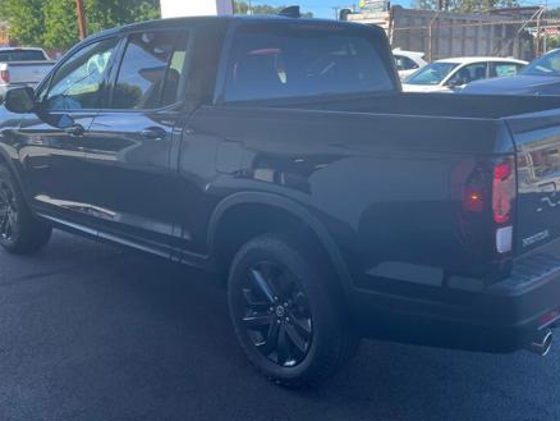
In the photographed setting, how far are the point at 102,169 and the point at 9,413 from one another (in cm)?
158

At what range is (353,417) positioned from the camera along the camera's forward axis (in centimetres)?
310

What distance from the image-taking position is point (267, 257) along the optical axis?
10.6 feet

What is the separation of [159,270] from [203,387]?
201 cm

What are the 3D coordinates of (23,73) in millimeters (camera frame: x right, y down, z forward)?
(-7329, -3936, 19073)

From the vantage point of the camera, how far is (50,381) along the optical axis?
3531 millimetres

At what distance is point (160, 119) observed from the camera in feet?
12.2

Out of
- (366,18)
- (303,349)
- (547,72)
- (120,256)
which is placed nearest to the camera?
(303,349)

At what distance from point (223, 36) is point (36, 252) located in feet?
10.1

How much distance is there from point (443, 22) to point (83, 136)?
23.6 metres

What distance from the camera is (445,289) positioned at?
2570 millimetres

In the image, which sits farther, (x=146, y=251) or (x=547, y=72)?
(x=547, y=72)

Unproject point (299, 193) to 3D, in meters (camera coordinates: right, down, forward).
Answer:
(0.09, -0.08, 2.96)

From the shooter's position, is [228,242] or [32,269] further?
[32,269]

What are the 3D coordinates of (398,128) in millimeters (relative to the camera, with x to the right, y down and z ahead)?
(481, -332, 2602)

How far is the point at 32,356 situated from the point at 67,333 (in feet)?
1.02

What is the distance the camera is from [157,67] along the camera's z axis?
3900 mm

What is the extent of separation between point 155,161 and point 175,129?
268mm

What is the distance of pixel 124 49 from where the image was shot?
416cm

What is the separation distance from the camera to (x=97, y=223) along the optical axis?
4439 mm

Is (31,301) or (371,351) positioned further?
(31,301)

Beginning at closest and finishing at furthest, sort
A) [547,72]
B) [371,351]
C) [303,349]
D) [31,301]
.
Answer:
[303,349], [371,351], [31,301], [547,72]

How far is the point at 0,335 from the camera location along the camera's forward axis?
411cm
